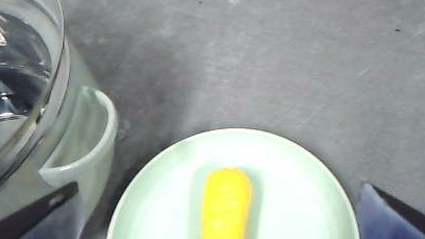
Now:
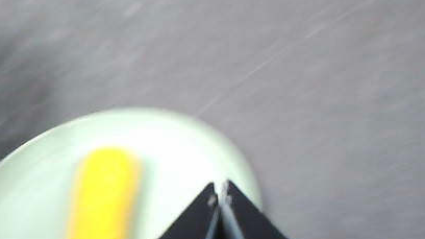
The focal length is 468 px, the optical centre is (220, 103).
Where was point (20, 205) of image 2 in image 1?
[153, 210]
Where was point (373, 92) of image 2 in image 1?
out of view
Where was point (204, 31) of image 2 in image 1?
[306, 29]
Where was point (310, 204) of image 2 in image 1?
hidden
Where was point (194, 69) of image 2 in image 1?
[296, 74]
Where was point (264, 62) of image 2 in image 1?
[365, 68]
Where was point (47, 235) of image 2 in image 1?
out of view
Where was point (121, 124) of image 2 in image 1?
[233, 140]
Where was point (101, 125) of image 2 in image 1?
[216, 140]
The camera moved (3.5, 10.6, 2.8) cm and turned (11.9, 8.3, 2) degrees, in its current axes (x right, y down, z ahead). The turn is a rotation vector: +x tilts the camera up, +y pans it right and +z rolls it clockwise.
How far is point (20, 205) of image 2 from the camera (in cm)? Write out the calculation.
Match in image 1: (153, 210)
Lens distortion: small
With the camera's turn undone = (153, 210) rotated by (-11.9, -8.3, -2) degrees = (80, 329)
Disparity in y = 329 - 205 = 124 px
Pixels from centre = 329 - 103 = 226 px
Depth = (focal length * move down - pixels from centre * move ahead) / disparity = (468 * 10.6 - 226 * 2.8) / 124 = (4960.8 - 632.8) / 124 = 4328 / 124 = 34.9 cm
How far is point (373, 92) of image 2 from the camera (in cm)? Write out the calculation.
Match in image 1: out of view, so can't triangulate
Depth: about 44.8 cm
